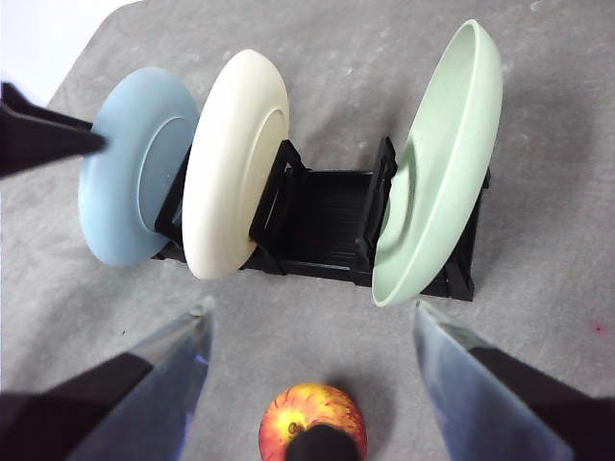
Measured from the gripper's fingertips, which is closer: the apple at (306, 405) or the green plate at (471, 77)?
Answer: green plate
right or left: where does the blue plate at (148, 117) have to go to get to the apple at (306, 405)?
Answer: right
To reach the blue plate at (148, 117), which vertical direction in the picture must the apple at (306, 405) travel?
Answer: up
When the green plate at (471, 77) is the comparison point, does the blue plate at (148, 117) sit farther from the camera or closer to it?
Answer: farther
